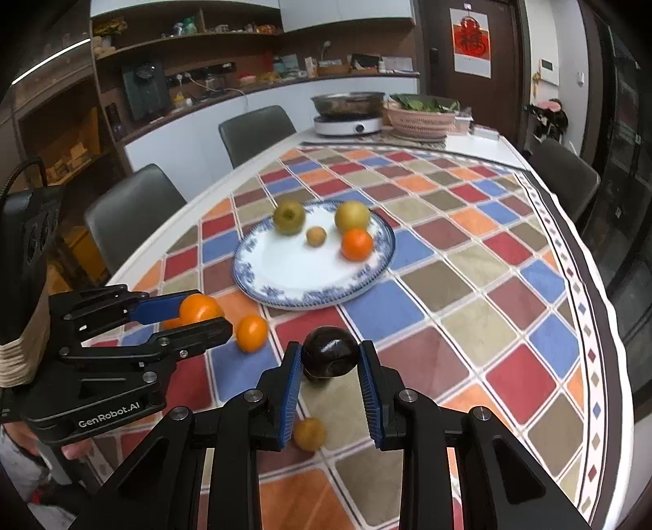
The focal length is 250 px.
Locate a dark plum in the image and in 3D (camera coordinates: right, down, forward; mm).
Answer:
(330, 353), at (0, 33, 112)

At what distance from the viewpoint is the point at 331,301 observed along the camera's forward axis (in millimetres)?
256

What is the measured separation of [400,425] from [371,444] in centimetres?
13.3

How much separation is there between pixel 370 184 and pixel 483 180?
10.64 inches

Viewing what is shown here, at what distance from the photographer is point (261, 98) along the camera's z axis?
4.018ft

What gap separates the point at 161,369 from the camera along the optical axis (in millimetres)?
93

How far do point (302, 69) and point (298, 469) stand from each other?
2.476 metres

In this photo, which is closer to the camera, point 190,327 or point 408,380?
point 190,327

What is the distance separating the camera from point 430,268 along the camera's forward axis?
0.958ft

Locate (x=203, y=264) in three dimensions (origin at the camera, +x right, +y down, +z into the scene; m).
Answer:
(-0.195, -0.026, 0.355)

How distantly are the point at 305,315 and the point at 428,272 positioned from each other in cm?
15.4

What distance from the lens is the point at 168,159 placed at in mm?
850

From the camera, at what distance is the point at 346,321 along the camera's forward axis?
25.4 cm

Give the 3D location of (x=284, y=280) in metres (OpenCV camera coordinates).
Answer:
(-0.055, 0.000, 0.302)

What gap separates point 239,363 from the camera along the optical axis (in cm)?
23.2

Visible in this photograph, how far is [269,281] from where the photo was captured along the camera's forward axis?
0.984 feet

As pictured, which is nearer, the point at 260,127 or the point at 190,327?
the point at 190,327

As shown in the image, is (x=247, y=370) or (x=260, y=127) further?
(x=260, y=127)
